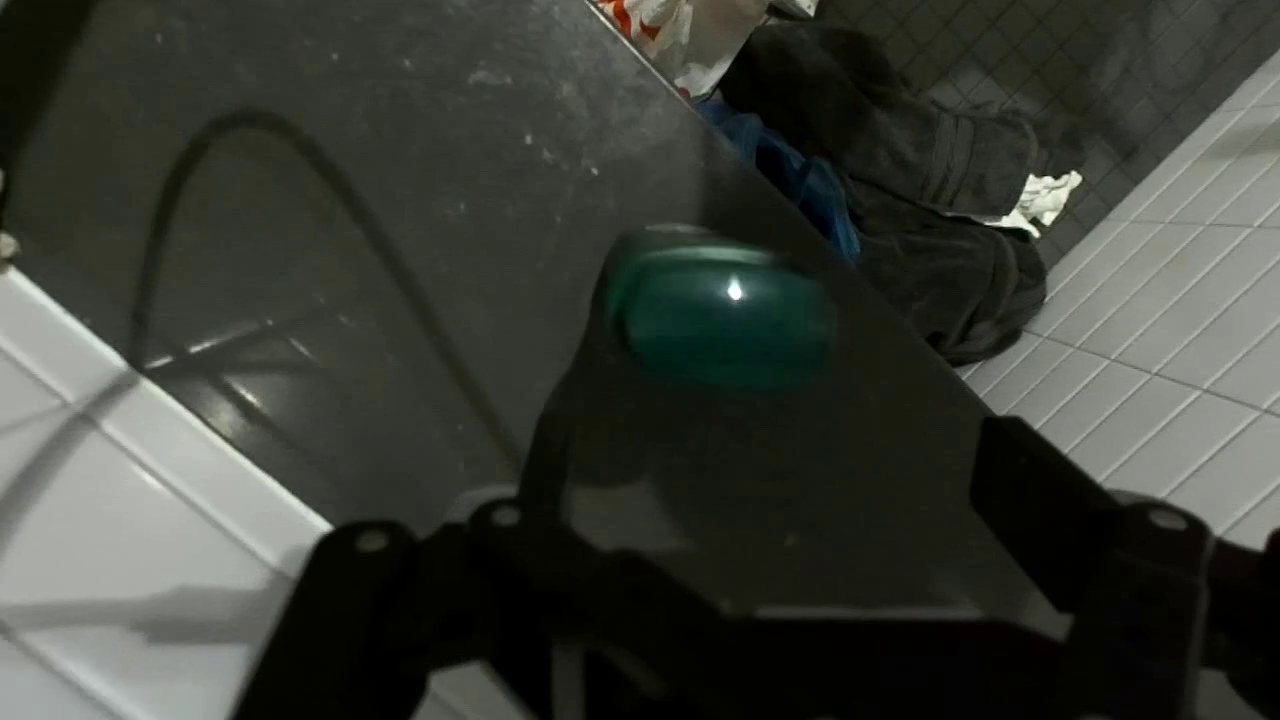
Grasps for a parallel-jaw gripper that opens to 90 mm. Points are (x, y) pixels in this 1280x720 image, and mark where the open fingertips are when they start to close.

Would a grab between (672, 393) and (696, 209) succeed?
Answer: Yes

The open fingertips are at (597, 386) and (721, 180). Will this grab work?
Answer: Yes

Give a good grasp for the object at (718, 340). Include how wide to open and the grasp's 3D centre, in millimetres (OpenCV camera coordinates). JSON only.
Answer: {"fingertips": [[697, 403], [731, 207]], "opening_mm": 63, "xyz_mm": [23, -16, 229]}

